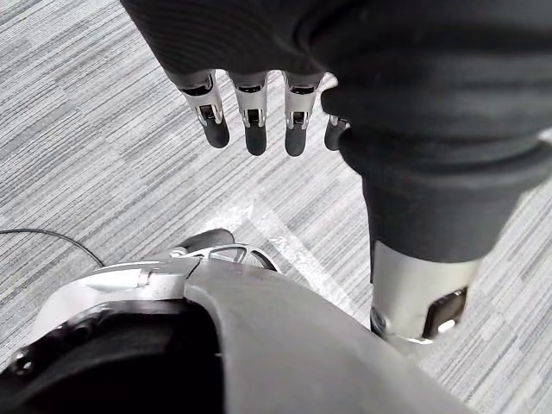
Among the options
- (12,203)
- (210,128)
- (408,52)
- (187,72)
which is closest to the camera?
(408,52)

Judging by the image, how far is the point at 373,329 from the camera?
0.097 meters

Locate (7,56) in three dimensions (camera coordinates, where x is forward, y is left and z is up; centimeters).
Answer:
(50.9, 55.5, 31.9)

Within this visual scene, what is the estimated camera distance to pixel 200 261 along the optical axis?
241 millimetres

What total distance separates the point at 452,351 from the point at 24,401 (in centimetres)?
80.5

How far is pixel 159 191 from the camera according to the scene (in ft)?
1.774

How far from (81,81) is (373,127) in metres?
0.688

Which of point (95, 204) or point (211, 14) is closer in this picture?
point (211, 14)

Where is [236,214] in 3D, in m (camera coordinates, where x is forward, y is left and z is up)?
(0.570, 0.102, 0.002)

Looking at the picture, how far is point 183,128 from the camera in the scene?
56.2cm

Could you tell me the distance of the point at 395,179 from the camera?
0.062 meters

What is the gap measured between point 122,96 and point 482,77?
2.162ft

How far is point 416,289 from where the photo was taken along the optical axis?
0.077 m

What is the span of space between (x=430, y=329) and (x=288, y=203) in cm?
52.0

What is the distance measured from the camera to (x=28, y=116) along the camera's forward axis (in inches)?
20.02

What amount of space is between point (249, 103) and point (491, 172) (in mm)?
124

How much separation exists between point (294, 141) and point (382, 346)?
0.140m

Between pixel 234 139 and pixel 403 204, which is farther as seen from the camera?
pixel 234 139

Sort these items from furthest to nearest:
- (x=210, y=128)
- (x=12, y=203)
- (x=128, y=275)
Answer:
(x=12, y=203)
(x=128, y=275)
(x=210, y=128)

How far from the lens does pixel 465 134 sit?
0.171ft

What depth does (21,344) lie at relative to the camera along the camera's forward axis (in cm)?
47.4

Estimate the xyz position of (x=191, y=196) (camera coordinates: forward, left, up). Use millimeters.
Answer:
(553, 196, 40)

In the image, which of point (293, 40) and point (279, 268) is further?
point (279, 268)
